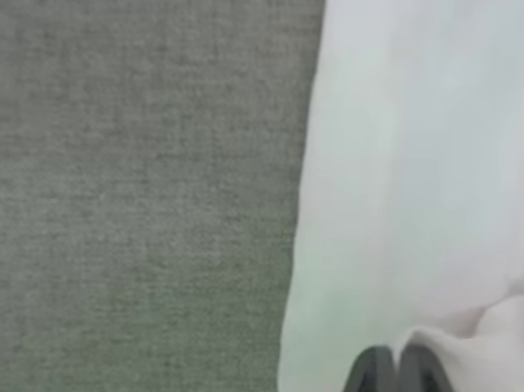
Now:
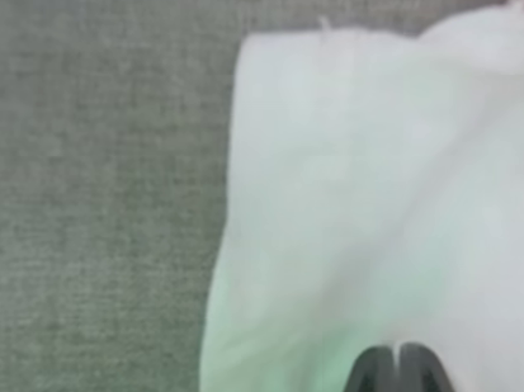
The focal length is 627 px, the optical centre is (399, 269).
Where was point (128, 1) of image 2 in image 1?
out of view
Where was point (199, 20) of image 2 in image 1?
out of view
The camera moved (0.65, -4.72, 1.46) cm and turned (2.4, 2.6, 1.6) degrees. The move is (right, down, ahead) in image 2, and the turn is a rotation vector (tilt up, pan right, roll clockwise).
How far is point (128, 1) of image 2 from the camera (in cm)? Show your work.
Match in image 1: out of view, so can't triangulate
Depth by eye ~ 12.4 cm
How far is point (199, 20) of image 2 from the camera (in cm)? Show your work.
Match in image 1: out of view, so can't triangulate
Depth by eye ~ 12.6 cm
